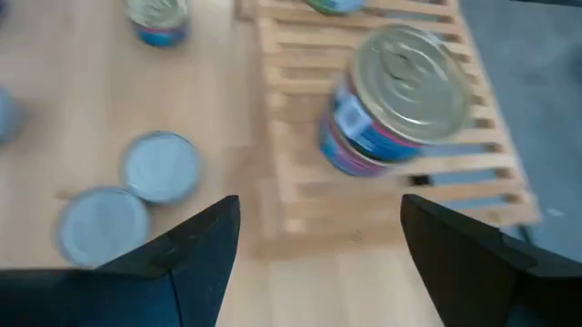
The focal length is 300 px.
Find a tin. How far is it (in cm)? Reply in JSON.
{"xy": [158, 16], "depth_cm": 40.0}
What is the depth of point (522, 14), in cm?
206.9
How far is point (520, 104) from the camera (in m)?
1.750
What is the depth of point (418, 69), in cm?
19.8
